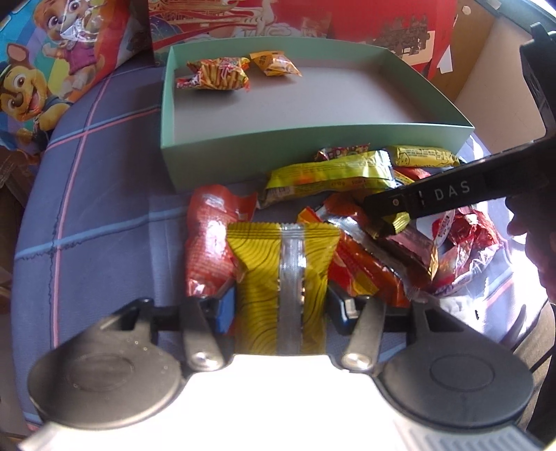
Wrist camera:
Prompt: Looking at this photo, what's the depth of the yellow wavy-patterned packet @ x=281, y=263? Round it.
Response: about 5 inches

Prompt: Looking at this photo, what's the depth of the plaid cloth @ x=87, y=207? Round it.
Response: about 8 inches

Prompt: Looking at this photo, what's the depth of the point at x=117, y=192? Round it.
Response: about 8 inches

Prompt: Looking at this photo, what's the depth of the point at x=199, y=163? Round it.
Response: about 8 inches

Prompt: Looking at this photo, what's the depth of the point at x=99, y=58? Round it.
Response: about 11 inches

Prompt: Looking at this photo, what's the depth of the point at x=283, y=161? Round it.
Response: about 9 inches

